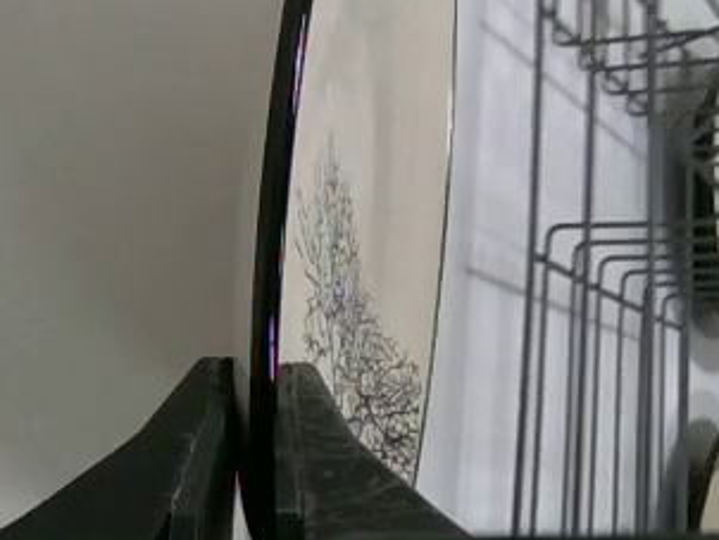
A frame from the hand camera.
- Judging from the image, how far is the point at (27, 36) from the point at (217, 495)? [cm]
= 14.9
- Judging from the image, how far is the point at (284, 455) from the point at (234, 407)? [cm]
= 2.4
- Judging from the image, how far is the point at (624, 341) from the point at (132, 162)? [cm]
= 36.0
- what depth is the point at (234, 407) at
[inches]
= 4.9
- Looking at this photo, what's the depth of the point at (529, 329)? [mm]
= 420
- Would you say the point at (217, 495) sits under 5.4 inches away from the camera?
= Yes.
